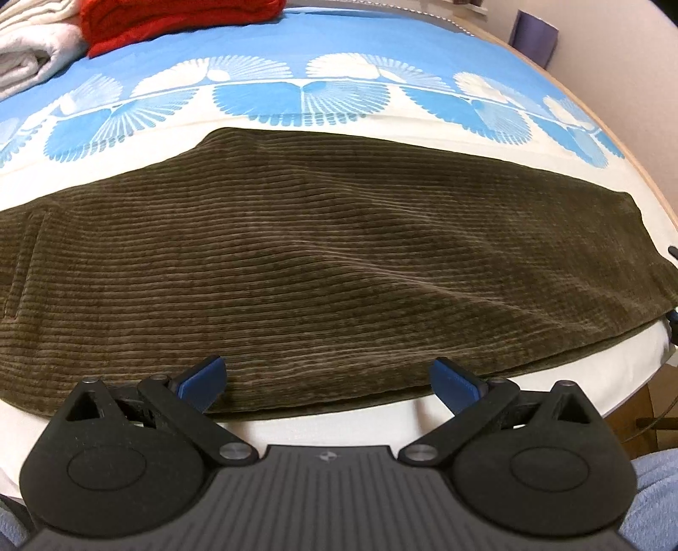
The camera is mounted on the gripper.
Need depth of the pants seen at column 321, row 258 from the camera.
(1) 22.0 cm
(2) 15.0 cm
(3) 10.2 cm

1

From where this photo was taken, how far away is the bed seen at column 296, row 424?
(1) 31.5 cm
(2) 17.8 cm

2

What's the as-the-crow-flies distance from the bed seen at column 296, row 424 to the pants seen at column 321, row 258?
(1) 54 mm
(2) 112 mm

2

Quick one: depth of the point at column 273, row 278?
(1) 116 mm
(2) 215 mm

2

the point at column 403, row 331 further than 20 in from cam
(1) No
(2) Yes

1

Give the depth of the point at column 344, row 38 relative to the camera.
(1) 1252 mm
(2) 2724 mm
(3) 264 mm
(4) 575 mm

4

